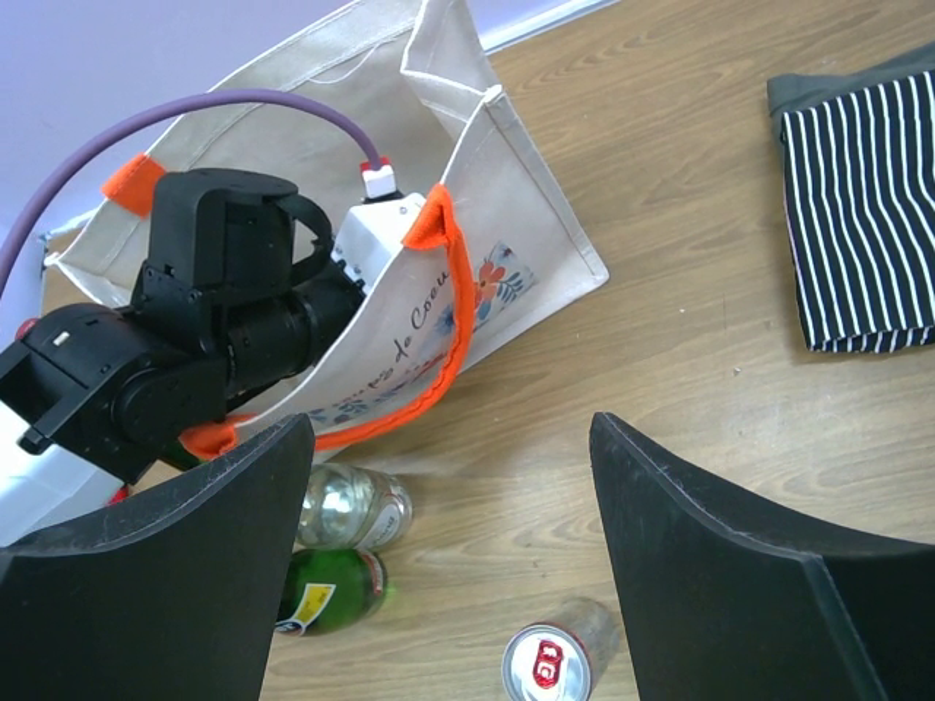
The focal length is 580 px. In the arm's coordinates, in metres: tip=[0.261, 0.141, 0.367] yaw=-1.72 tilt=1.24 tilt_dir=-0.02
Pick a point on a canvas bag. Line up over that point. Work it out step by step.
Canvas bag: at (427, 43)
Where the gripper would land: (623, 515)
Gap right in the picture ~ -0.056 m
Gap up in the picture ~ 0.254 m
Picture right, in the arm's axes = (cos(yaw), sin(yaw)) = (cos(-1.72), sin(-1.72)) = (-0.149, -0.989)
Picture up, in the arm's axes = (-sin(yaw), cos(yaw)) = (0.989, -0.149)
Move = gap right * picture right + gap up * picture up = -0.056 * (-0.149, -0.989) + 0.254 * (0.989, -0.149) = (0.260, 0.018) m
Goal = tip + move = (0.261, 0.141) + (0.260, 0.018) = (0.521, 0.159) m
Distance to move = sqrt(0.260**2 + 0.018**2) = 0.261 m
Lined up to begin with (within 0.02 m)? 0.261 >= 0.02, so no
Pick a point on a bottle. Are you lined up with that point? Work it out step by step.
Bottle: at (336, 587)
Where the gripper would land: (623, 515)
Gap right in the picture ~ -0.206 m
Gap up in the picture ~ -0.052 m
Picture right, in the arm's axes = (cos(yaw), sin(yaw)) = (cos(-1.72), sin(-1.72)) = (-0.149, -0.989)
Picture up, in the arm's axes = (-sin(yaw), cos(yaw)) = (0.989, -0.149)
Move = gap right * picture right + gap up * picture up = -0.206 * (-0.149, -0.989) + (-0.052) * (0.989, -0.149) = (-0.021, 0.211) m
Goal = tip + move = (0.261, 0.141) + (-0.021, 0.211) = (0.240, 0.352) m
Distance to move = sqrt((-0.021)**2 + 0.211**2) = 0.212 m
Lined up (within 0.02 m)? 0.212 >= 0.02, so no
